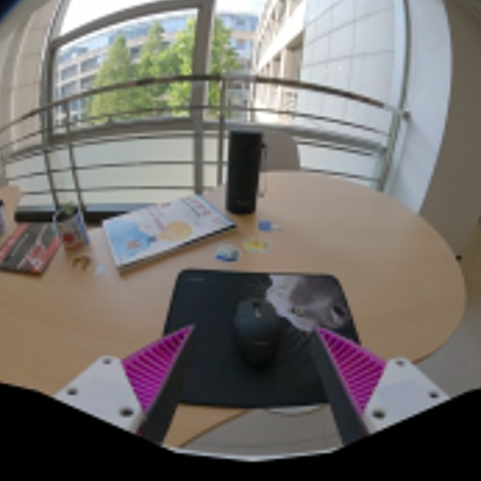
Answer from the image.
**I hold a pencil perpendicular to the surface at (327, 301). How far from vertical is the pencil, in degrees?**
1°

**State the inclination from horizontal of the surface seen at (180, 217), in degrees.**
1°

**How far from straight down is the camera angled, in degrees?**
54°

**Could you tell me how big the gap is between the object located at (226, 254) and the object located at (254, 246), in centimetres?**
1.9 cm

